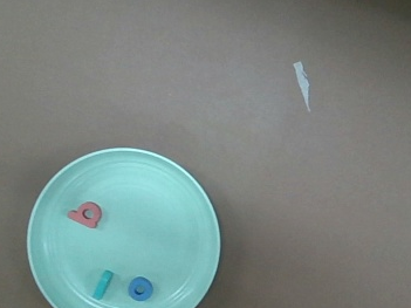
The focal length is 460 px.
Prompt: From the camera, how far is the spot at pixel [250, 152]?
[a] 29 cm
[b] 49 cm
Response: [b]

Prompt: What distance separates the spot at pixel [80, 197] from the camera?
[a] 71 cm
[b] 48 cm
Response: [b]

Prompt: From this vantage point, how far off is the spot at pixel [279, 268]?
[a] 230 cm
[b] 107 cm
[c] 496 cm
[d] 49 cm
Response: [d]

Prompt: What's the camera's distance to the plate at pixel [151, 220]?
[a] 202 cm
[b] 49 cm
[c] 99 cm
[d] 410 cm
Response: [b]

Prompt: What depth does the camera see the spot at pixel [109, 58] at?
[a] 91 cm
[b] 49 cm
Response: [b]

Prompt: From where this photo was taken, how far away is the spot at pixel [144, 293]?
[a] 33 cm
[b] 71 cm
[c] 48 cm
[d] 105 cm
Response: [c]

